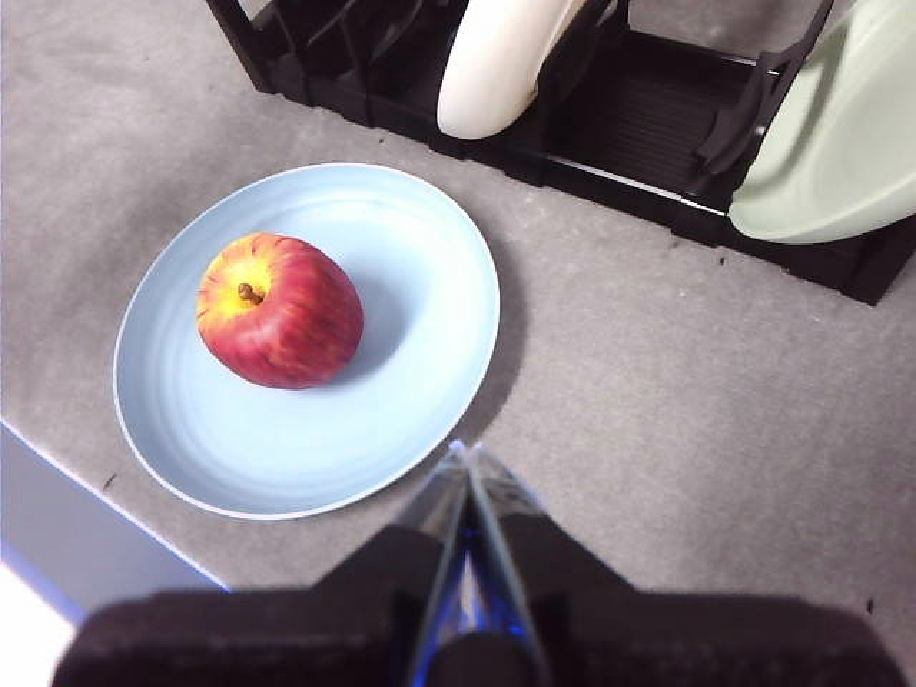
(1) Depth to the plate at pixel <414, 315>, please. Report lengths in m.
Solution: 0.340 meters
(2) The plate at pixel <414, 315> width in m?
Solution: 0.198 meters
